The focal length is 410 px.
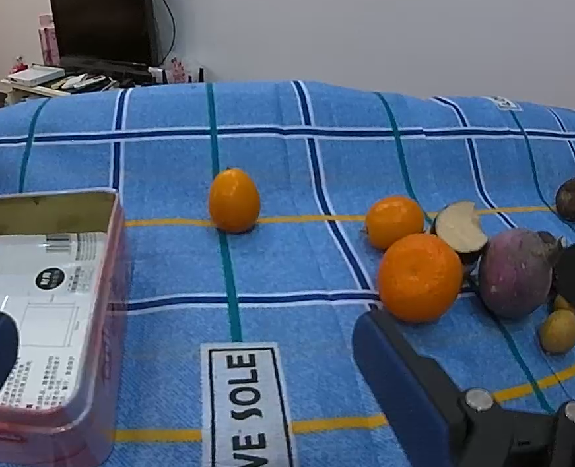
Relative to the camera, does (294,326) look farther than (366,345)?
Yes

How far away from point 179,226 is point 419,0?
47.19 inches

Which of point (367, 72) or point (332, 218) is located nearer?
point (332, 218)

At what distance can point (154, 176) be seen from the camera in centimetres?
29.6

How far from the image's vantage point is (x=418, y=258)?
208mm

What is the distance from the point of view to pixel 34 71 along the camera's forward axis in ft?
5.996

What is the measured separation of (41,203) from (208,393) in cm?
15.4

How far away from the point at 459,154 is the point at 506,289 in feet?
0.561

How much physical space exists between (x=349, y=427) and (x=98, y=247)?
184mm

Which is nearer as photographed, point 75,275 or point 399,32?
point 75,275

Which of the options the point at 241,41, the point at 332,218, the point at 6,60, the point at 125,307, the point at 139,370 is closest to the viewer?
the point at 139,370

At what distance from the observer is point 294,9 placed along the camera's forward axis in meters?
1.294

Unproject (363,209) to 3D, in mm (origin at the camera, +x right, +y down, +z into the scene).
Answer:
(58, -17, 305)

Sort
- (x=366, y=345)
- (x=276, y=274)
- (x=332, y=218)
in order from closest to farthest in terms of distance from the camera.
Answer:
1. (x=366, y=345)
2. (x=276, y=274)
3. (x=332, y=218)

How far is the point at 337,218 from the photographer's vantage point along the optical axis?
29.5 cm

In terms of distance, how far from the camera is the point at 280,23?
4.416 feet

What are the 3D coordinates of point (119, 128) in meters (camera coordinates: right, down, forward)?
(-0.135, -0.086, 0.301)

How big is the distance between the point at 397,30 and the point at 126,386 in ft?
4.315

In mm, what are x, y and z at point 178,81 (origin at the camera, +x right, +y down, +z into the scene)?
(-418, -608, 1487)

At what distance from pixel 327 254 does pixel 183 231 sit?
0.320 ft

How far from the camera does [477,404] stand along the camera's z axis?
71 millimetres

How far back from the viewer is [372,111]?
1.118 ft

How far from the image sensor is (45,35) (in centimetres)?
183.9
